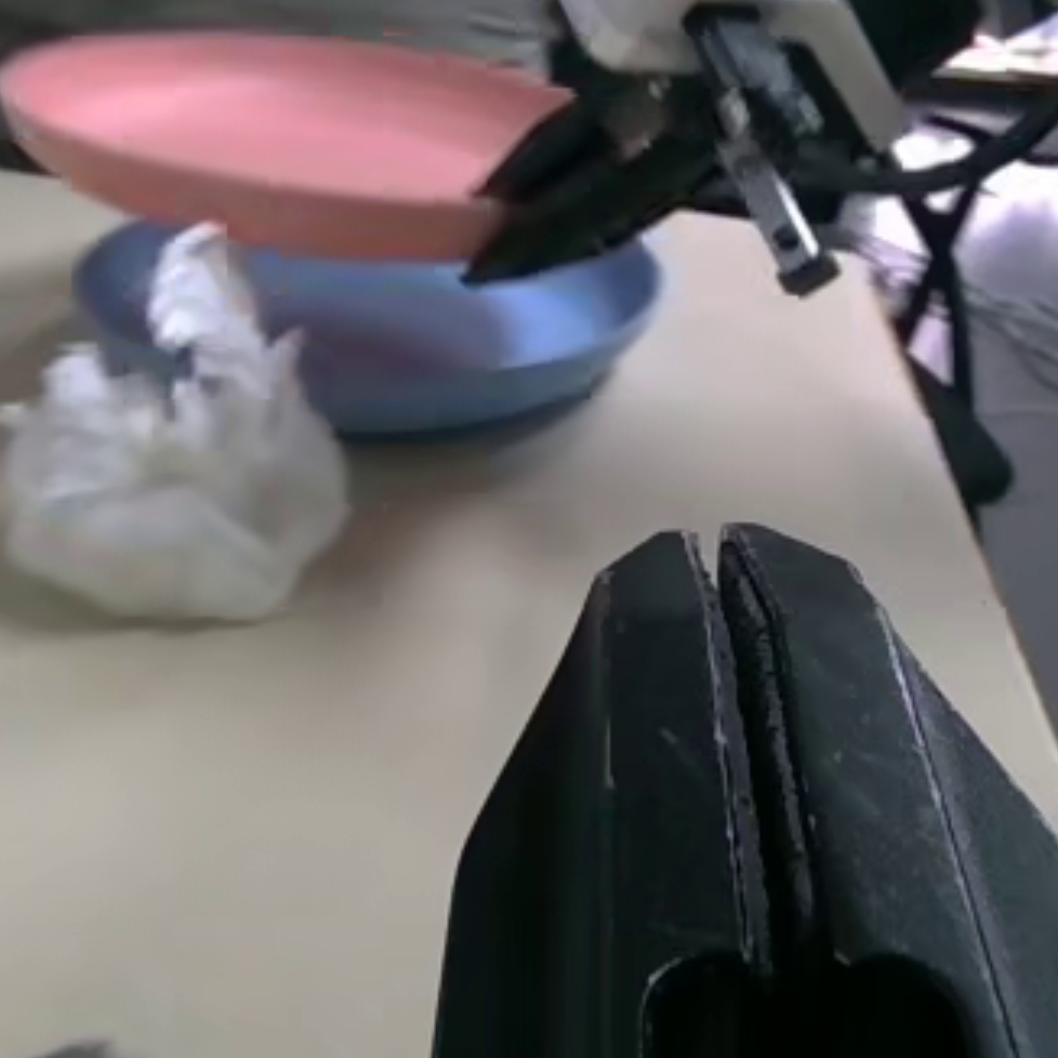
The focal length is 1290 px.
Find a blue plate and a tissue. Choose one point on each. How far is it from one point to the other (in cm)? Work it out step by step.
Blue plate: pixel (530, 361), depth ≈ 37.3 cm
Tissue: pixel (183, 498), depth ≈ 28.6 cm
Gap across the image ≈ 8.2 cm
Depth gap = 37.3 - 28.6 = 8.7 cm
Total distance = √(gap across the image² + depth gap²) = √(8.2² + 8.7²) = 12.0 cm
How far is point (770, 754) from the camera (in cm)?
6.8
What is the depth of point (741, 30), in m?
0.256
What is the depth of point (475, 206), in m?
0.330
